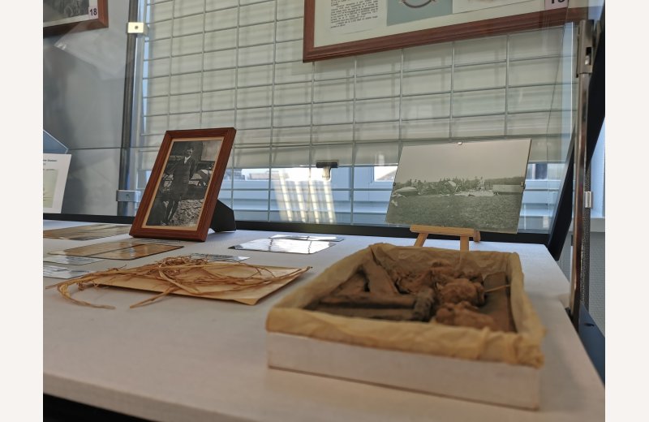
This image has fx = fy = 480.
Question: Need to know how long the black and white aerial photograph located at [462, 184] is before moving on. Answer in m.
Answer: 0.236 meters

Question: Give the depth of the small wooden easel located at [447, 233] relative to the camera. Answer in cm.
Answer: 78.4 centimeters

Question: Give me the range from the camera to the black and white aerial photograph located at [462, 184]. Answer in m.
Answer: 0.841 meters

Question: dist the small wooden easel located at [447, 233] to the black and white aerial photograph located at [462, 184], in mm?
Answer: 108 millimeters

